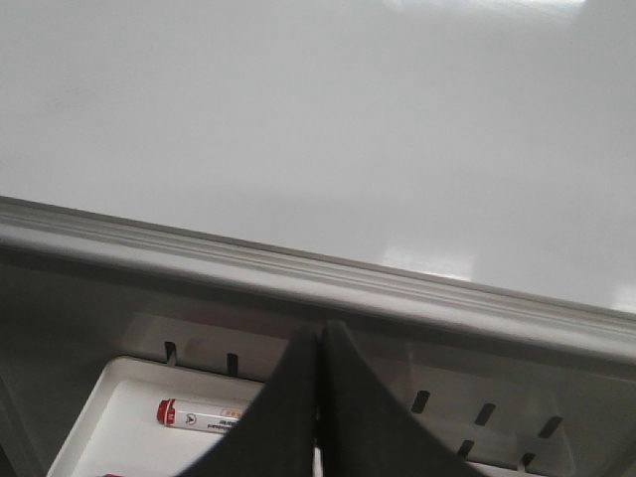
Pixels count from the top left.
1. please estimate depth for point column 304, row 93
25.2 cm.
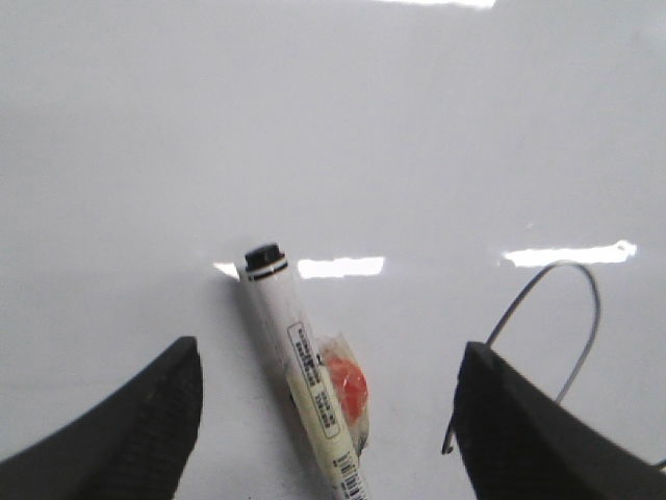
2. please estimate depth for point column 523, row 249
22.4 cm.
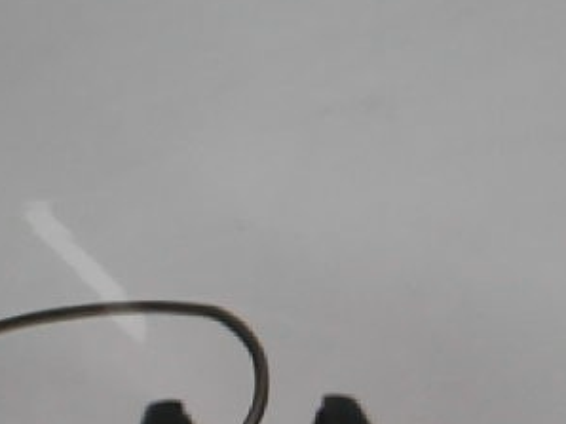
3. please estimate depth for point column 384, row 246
21.3 cm.
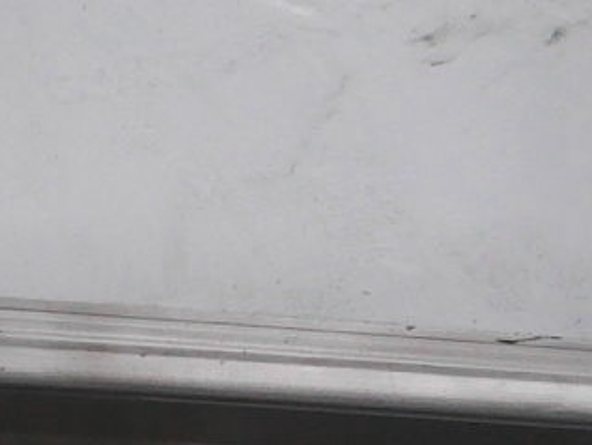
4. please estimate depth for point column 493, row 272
22.3 cm.
